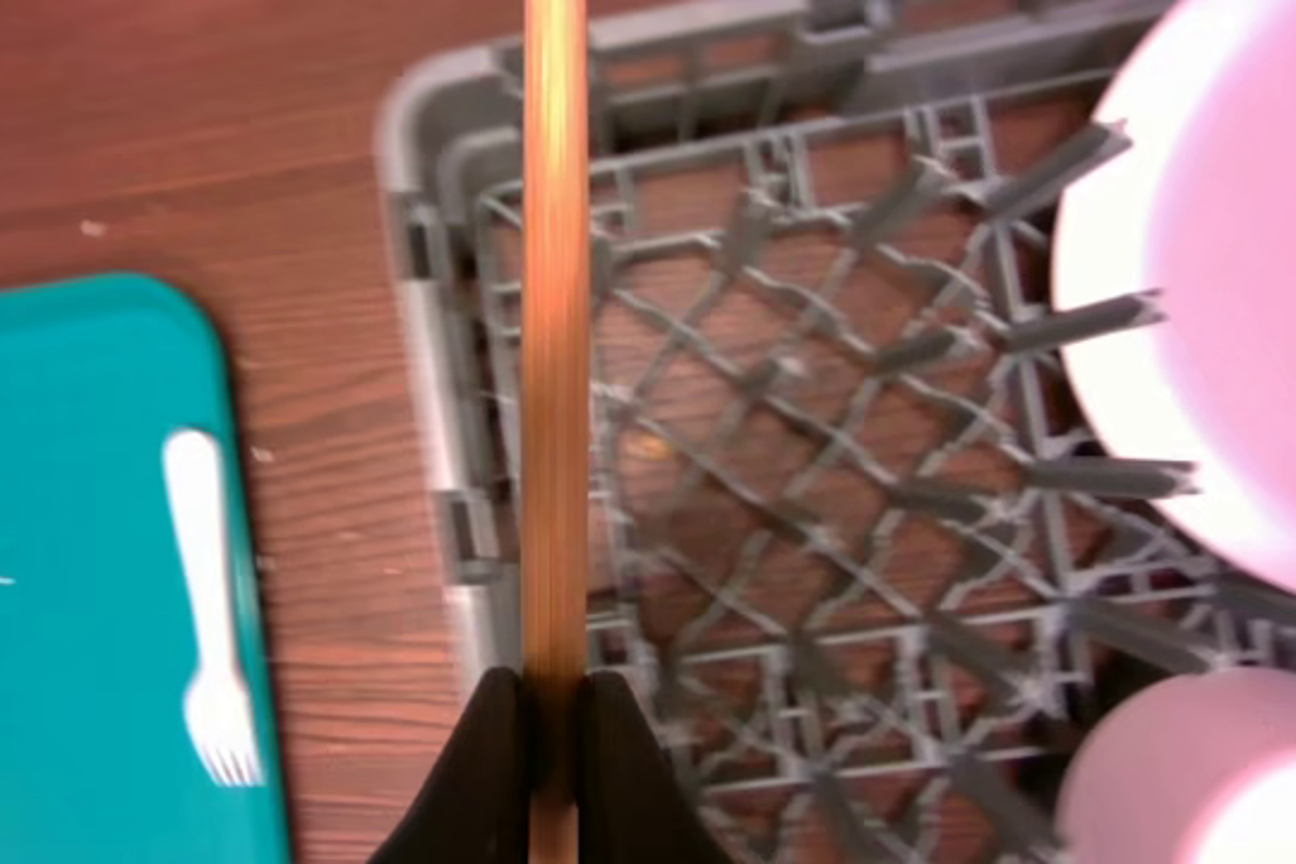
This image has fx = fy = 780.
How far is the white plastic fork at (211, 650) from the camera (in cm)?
35.0
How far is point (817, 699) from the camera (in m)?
0.31
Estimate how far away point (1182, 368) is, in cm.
25.3
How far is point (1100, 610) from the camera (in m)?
0.28
